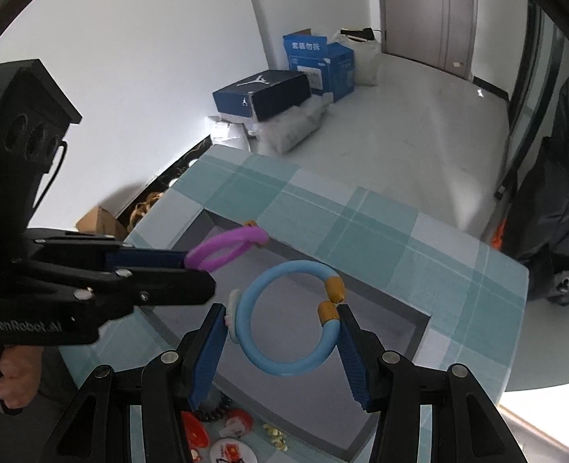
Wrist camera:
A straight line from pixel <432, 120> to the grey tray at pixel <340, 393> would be 51.5 in long.
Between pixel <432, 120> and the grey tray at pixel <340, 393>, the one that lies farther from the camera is pixel <432, 120>.
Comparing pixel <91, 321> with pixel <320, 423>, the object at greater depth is pixel <320, 423>.
